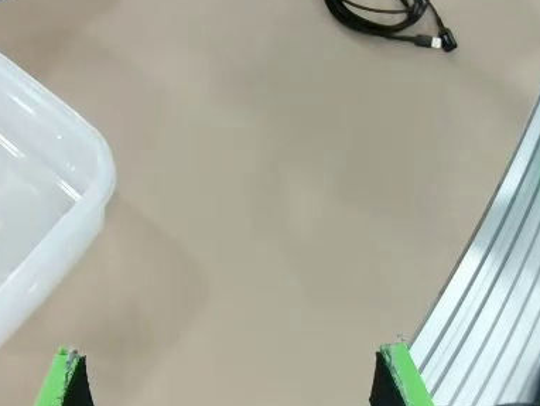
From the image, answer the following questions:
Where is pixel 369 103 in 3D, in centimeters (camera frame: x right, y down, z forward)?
(11.0, -10.9, 55.2)

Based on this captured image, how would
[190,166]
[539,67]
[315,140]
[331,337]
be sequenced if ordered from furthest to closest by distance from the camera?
[539,67], [315,140], [190,166], [331,337]

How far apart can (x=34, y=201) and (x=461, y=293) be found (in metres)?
0.527

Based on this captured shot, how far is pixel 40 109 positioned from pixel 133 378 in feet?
0.760

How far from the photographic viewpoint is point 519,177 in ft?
2.401

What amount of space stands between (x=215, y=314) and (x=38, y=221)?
0.596 feet

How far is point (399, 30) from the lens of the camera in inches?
23.14

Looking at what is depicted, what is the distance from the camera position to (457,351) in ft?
1.998

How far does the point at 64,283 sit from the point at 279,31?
364 millimetres

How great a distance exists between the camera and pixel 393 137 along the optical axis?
540mm

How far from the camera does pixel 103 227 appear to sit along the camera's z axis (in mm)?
444

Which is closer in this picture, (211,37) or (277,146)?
(277,146)

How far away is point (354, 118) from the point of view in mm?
540

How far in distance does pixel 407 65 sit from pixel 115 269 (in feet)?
1.330

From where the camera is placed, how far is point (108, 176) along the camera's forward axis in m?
0.346

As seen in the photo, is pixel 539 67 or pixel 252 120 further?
pixel 539 67

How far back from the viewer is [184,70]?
52.9 cm

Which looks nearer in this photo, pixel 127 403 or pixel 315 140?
pixel 127 403

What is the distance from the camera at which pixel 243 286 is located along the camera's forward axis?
0.446 meters

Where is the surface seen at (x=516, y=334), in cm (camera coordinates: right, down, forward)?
(34.2, 17.5, 63.4)

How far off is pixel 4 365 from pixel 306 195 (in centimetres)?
31.7

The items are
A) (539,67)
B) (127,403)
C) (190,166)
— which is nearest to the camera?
(127,403)

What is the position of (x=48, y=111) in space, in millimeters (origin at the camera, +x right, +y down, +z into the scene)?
(-168, -72, 363)
